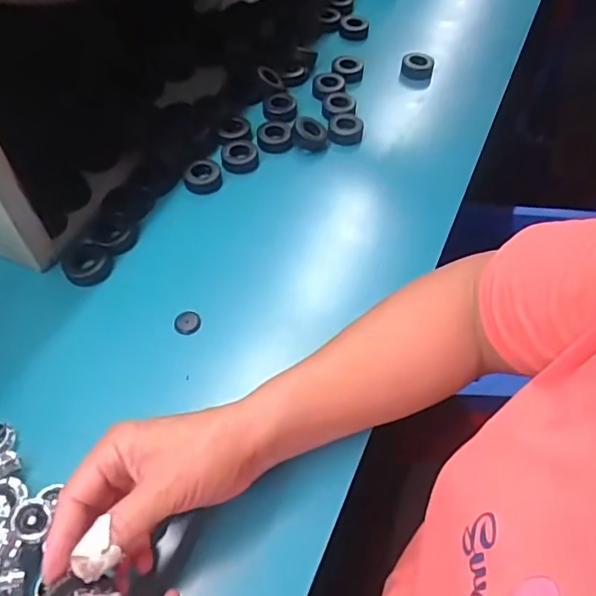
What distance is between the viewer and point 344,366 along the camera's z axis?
35.7 cm

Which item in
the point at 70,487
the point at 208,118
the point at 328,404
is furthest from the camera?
the point at 208,118

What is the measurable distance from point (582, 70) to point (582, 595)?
1.185 meters

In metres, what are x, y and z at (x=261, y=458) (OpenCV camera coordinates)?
(-0.022, 0.097, 0.337)

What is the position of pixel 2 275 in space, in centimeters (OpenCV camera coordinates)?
(-31.3, -2.4, 58.9)

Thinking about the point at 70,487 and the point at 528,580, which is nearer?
the point at 528,580

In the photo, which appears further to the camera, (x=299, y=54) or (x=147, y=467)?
(x=299, y=54)

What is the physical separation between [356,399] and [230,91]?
1.546 feet

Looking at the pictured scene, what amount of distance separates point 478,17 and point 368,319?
1083 millimetres

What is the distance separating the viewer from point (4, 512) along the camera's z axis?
1.147 feet

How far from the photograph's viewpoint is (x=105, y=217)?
524 millimetres

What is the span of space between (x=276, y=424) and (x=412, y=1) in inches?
35.28

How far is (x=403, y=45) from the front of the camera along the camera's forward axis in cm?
106.5

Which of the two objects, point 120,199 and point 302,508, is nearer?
point 302,508

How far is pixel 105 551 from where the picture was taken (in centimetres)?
28.4

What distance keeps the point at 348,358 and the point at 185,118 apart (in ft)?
1.214

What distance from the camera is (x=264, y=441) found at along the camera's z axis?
0.332 meters

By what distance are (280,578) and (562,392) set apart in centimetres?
21.0

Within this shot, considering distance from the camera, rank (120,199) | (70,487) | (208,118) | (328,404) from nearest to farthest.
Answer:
(70,487), (328,404), (120,199), (208,118)

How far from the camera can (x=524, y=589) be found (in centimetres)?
22.5

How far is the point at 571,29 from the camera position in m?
1.047

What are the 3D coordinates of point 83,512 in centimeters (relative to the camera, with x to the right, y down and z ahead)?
(-11.9, 11.9, 30.9)

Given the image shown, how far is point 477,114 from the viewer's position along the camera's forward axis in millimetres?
1216
